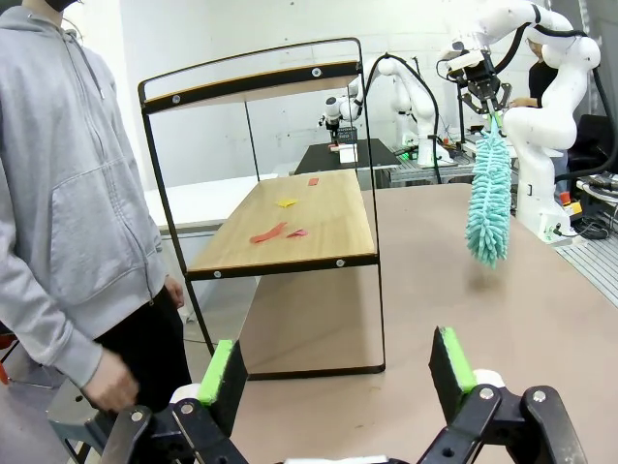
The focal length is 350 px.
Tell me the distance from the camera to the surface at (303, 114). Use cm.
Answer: 343.4
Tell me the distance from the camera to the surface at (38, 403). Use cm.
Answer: 139.8
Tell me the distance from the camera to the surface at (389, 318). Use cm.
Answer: 49.5
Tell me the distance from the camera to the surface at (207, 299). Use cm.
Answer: 235.3
